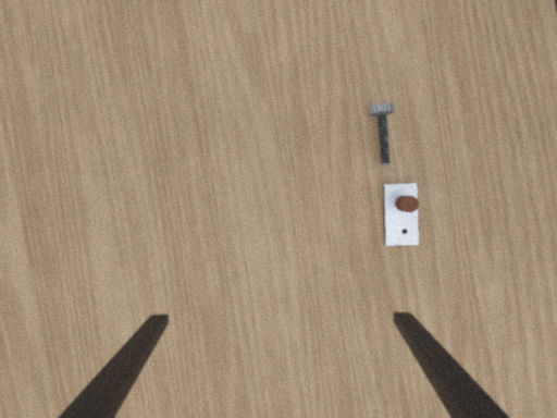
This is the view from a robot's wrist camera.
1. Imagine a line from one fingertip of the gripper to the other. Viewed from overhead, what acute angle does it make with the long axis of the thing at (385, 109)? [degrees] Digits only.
86
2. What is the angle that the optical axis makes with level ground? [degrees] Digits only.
84
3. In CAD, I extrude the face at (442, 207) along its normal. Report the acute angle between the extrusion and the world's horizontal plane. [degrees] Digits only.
90
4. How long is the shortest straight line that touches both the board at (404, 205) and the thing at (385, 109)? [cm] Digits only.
1.9
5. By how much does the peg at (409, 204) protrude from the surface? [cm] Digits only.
2.8
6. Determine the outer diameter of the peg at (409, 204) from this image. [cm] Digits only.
1.6
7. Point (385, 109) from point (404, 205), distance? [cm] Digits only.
9.4
